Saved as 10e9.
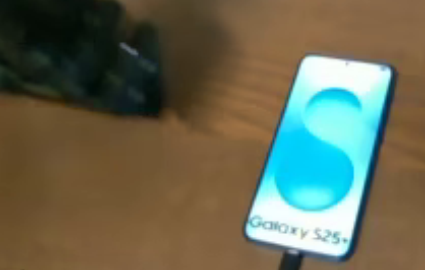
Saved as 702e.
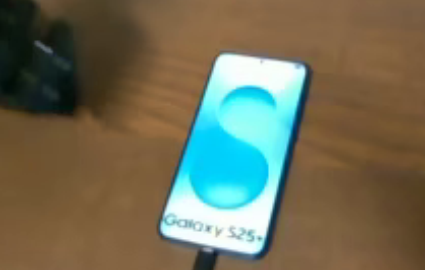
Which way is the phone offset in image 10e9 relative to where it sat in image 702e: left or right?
Right.
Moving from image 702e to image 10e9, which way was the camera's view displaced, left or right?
Left.
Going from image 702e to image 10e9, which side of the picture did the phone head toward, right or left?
Right.
